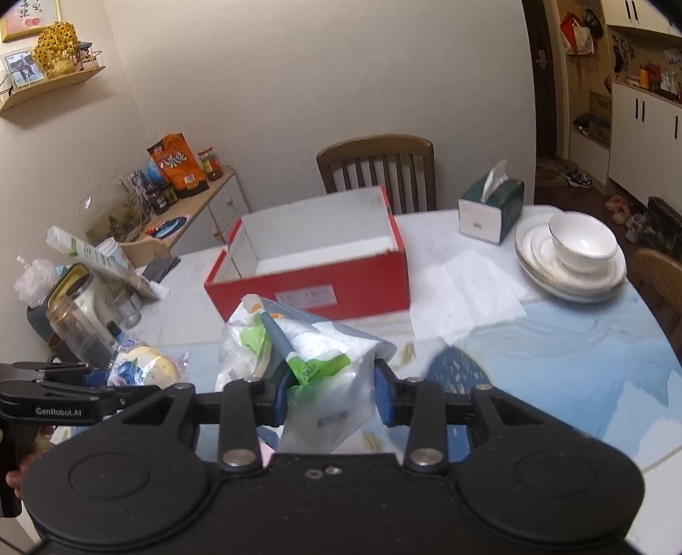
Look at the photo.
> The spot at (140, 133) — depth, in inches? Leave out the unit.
42.0
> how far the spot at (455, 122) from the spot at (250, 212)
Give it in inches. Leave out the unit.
37.7
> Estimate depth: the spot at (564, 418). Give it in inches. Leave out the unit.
10.5
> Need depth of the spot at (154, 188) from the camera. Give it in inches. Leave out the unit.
39.8
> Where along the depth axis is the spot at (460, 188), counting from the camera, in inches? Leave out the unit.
48.6
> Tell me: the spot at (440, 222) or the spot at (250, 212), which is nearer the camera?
spot at (440, 222)
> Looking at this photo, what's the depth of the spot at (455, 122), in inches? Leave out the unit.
41.3
